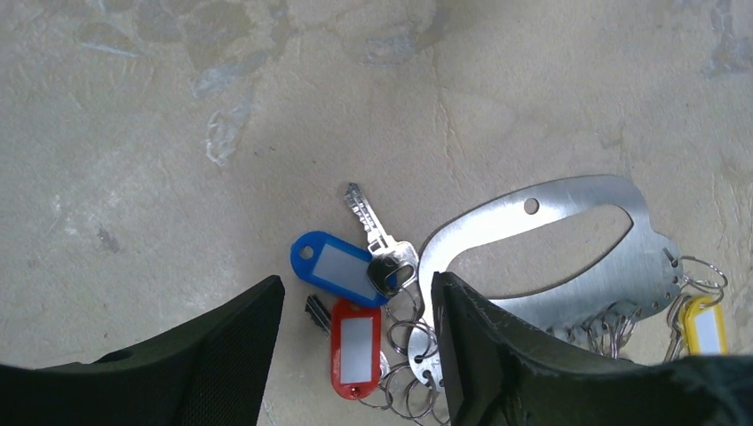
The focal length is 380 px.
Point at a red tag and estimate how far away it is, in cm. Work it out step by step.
Position in the image: (356, 319)
Edge pixels: (355, 305), (355, 398)
Span in pixels = 398 - 305 = 93 px
Real span: about 4.3 cm
Distance from the camera = focal length * real span / span in pixels = 380 * 4.3 / 93 = 17.6 cm
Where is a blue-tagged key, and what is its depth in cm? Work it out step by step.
Position in the image: (328, 261)
Edge pixels: (331, 292), (352, 244)
Span in pixels = sqrt((352 - 331)^2 + (292 - 244)^2) = 52 px
Real span: about 2.2 cm
Distance from the camera = focal length * real span / span in pixels = 380 * 2.2 / 52 = 16.1 cm
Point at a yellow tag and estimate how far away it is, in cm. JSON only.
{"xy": [704, 332], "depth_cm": 20.3}
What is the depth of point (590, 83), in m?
0.180
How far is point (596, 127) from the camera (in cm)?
18.3
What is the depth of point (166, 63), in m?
0.148
